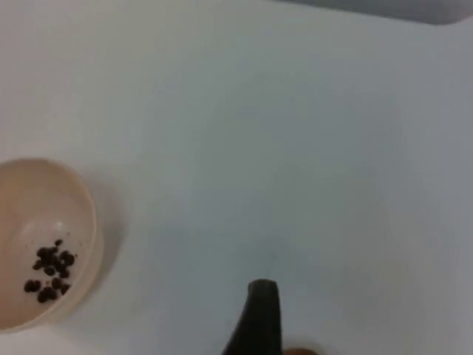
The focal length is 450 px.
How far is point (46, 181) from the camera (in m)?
0.409
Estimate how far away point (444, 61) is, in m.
0.477
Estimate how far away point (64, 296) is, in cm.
33.8
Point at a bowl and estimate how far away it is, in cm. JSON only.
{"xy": [37, 214], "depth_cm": 43.6}
